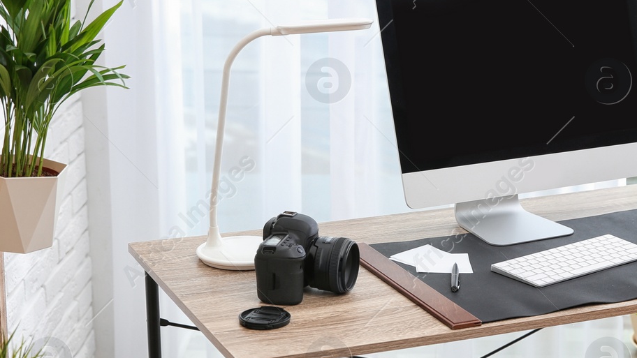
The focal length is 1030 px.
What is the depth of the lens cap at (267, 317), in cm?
152.8
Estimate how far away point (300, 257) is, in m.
1.619
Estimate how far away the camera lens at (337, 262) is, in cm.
162.6
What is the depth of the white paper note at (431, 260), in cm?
180.9
